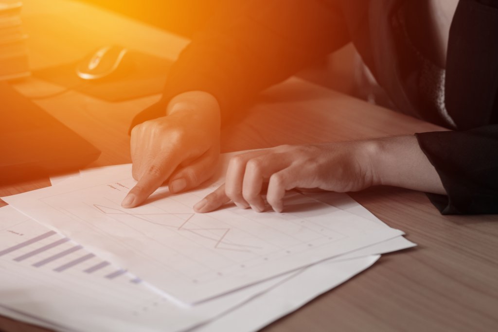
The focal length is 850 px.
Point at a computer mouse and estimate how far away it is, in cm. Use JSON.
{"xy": [102, 62], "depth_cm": 130.2}
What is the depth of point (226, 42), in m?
1.21
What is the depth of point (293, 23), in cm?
124.8
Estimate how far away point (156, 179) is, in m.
0.89
